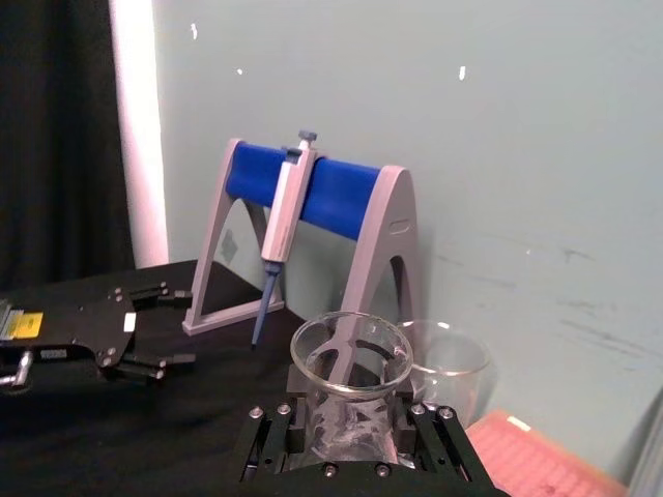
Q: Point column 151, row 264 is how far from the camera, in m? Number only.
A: 1.097
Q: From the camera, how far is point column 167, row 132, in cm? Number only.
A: 98.7
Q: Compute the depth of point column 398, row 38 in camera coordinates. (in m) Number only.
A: 0.435
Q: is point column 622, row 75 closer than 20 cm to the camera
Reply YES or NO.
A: NO
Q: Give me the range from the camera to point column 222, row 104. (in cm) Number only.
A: 75.1
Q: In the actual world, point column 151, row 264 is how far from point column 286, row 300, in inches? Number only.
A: 22.8
